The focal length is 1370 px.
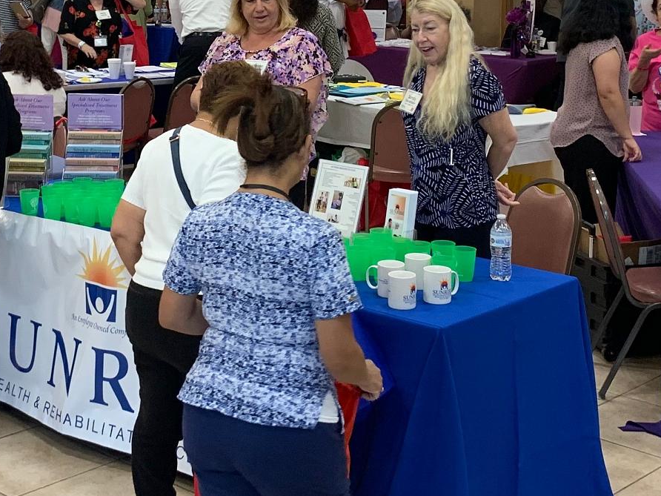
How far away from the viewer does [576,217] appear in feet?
15.3

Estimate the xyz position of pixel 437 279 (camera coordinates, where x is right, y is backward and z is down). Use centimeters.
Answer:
(28, -360, 8)

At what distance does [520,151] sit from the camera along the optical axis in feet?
23.0

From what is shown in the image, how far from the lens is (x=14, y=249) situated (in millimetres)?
4751

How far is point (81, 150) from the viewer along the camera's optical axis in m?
5.03

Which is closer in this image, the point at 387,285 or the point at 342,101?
the point at 387,285

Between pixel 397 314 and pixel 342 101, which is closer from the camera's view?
pixel 397 314

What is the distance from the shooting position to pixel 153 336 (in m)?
3.40

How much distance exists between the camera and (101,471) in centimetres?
443

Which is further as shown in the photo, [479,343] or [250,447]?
[479,343]

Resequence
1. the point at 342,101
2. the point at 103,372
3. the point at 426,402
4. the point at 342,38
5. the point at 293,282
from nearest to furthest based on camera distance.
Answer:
the point at 293,282 < the point at 426,402 < the point at 103,372 < the point at 342,101 < the point at 342,38

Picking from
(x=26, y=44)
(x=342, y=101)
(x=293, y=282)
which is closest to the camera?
(x=293, y=282)

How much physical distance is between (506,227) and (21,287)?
5.96 feet

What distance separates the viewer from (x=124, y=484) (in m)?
4.32

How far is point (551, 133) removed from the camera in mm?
5966

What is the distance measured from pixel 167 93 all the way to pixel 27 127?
319cm

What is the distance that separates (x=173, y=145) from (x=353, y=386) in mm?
745

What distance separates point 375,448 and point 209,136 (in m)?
0.92

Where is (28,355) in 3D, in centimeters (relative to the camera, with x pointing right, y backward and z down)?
(-106, -475, 38)

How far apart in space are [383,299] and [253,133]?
1.10 m

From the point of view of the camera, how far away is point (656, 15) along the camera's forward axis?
6375 mm

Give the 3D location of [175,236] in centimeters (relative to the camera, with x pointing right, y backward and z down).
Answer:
(-38, -337, -3)

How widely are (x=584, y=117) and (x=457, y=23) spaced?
1.50 m
